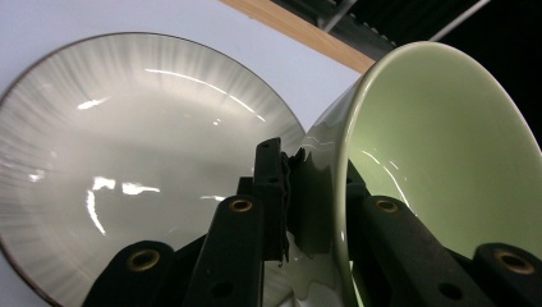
The image puts the shallow white plate located at x=127, y=159 at a depth of 6.4 inches.
Pixel x=376, y=50 is at a depth of 86.5 inches.
Taking depth into account, the shallow white plate located at x=127, y=159 and pixel x=125, y=123 are 0.9 inches apart.
Pixel x=125, y=123 appears at a camera distance of 6.7 inches.
Pixel x=123, y=79 lies at a distance from pixel x=522, y=198 of about 9.4 inches.
Pixel x=515, y=209 has a depth from the camera of 5.8 inches.
The z-distance from the camera to pixel x=435, y=145 is 6.7 inches.
